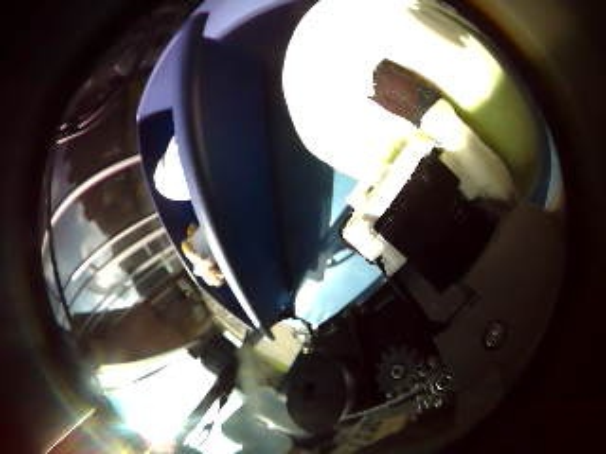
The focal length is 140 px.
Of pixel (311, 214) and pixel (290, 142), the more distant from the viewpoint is pixel (311, 214).
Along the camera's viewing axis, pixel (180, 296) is 417.7 cm out.
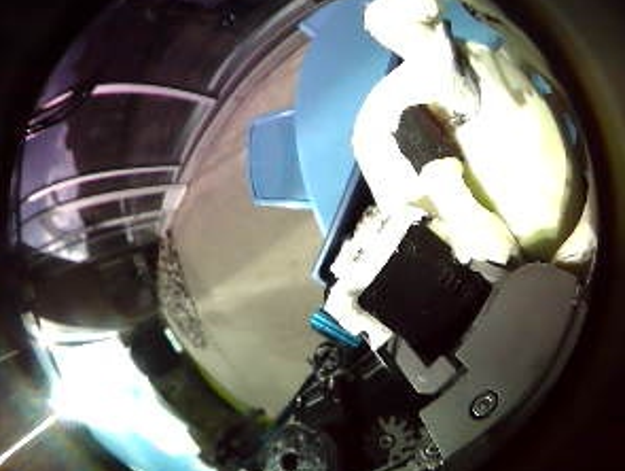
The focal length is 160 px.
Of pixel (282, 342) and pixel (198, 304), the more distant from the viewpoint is pixel (198, 304).
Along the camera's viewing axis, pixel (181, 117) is 101.3 cm out.
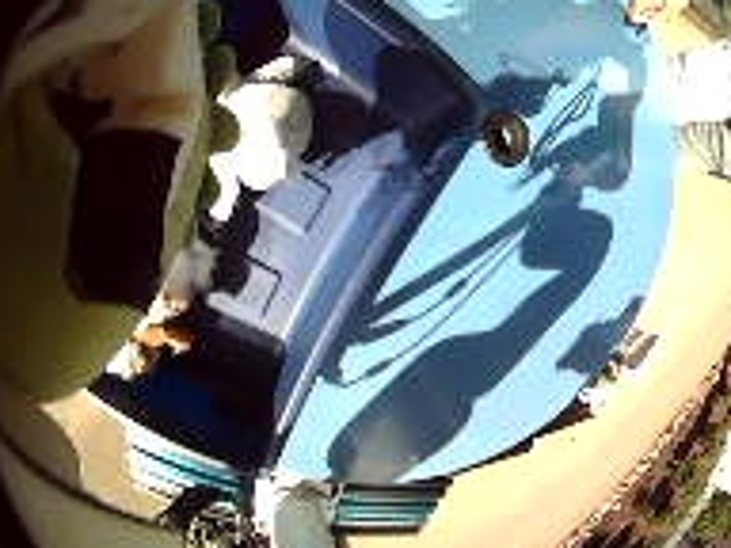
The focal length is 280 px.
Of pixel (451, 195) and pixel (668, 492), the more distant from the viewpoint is pixel (668, 492).
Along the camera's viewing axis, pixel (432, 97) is 22.0 cm out.
